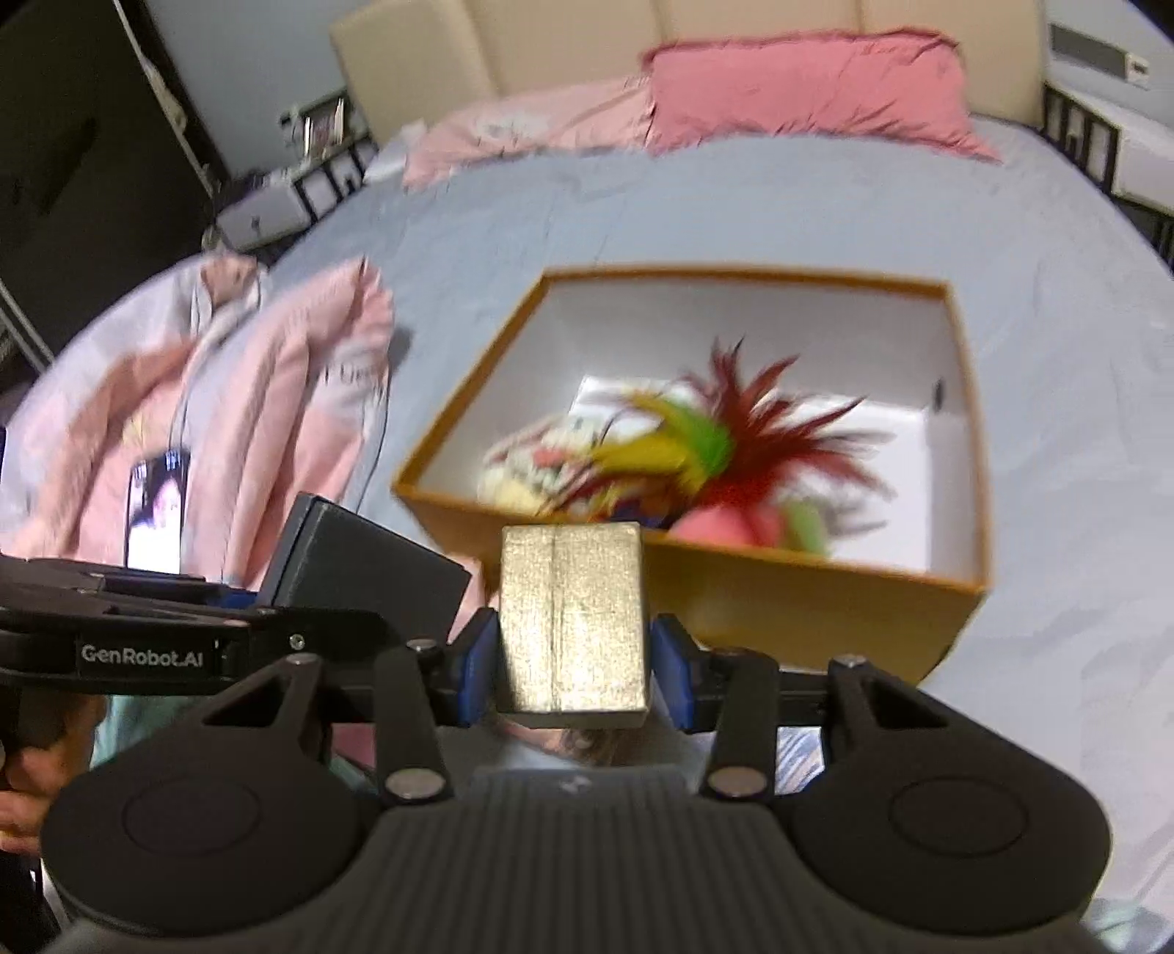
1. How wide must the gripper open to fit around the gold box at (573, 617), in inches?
about 1.5 in
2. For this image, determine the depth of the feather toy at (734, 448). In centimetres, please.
about 29.3 cm
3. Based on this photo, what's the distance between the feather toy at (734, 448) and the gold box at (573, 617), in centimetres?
about 18.8 cm
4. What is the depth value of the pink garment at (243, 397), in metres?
about 0.416 m
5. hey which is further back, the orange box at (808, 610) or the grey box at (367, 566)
the orange box
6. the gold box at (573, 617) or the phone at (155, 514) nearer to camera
the gold box
